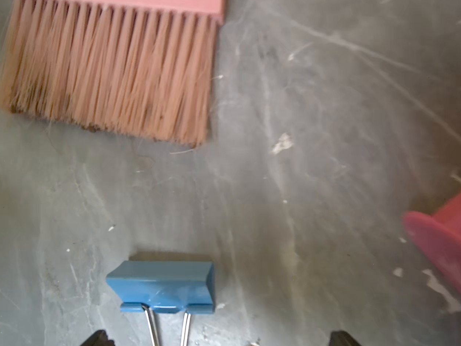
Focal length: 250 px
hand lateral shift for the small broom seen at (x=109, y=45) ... Left 5.8cm
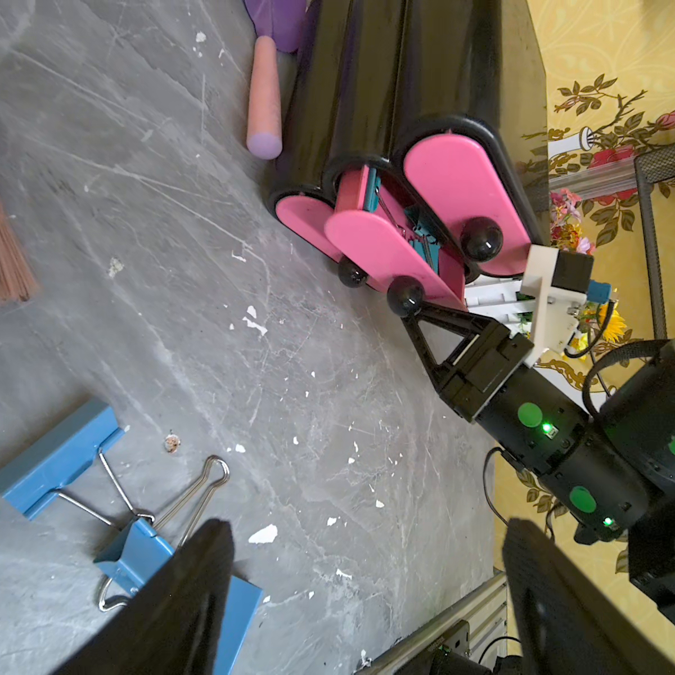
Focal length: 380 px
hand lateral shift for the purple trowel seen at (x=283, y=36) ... Left 6.9cm
